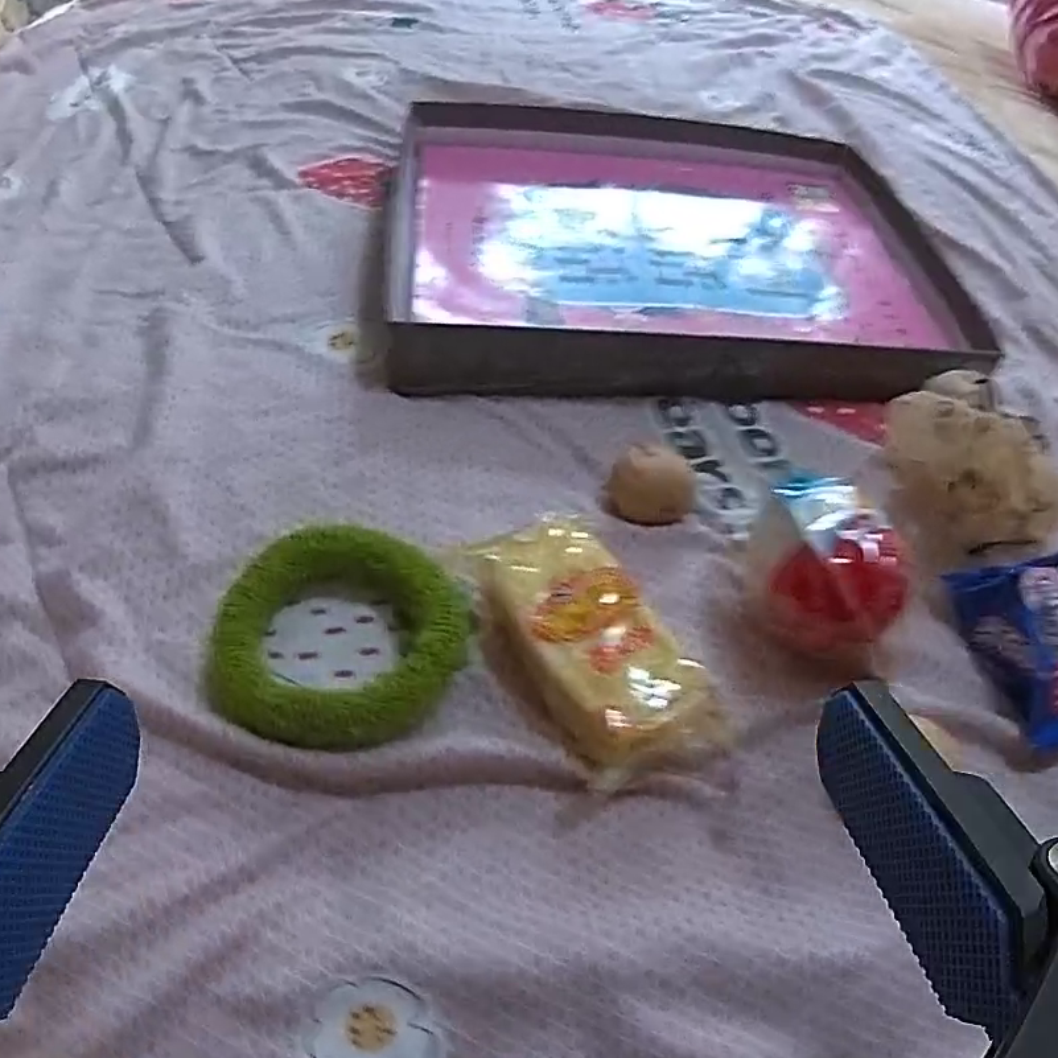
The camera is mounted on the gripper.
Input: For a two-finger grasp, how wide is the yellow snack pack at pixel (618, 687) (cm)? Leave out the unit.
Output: 4.1
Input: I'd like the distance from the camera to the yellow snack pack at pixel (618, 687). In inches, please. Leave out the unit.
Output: 8.8
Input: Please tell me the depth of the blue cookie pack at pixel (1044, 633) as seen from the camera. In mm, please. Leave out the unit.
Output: 231
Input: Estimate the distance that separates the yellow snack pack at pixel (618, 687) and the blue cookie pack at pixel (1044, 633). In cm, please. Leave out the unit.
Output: 15.7
